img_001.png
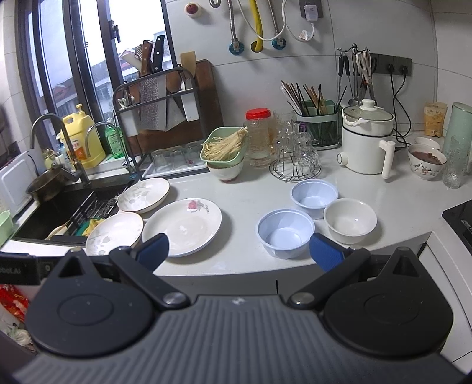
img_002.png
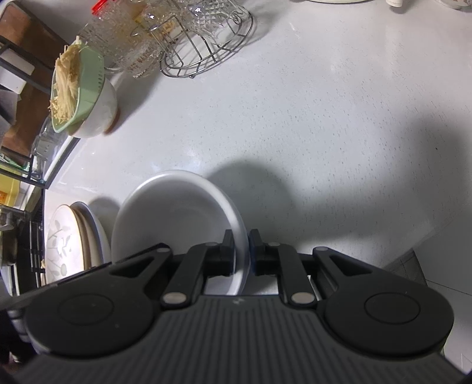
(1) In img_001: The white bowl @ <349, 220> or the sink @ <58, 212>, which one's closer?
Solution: white bowl
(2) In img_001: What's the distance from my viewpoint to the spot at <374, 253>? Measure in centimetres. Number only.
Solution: 37.2
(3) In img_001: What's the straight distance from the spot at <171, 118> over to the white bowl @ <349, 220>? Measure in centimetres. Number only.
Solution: 59.9
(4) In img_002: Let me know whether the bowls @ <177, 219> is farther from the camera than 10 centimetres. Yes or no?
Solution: yes
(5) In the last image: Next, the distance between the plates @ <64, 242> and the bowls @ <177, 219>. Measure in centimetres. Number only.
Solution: 26.6
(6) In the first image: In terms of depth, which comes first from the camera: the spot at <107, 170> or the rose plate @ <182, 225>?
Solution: rose plate @ <182, 225>
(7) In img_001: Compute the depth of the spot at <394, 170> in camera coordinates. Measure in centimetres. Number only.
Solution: 57.7
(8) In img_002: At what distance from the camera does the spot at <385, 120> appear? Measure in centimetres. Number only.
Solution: 15.6
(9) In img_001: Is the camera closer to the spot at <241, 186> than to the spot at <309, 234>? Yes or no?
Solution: no
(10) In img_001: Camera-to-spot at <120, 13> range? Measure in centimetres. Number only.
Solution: 66.9
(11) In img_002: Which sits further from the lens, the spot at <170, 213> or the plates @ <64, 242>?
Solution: plates @ <64, 242>
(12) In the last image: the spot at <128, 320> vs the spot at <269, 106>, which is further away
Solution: spot at <269, 106>
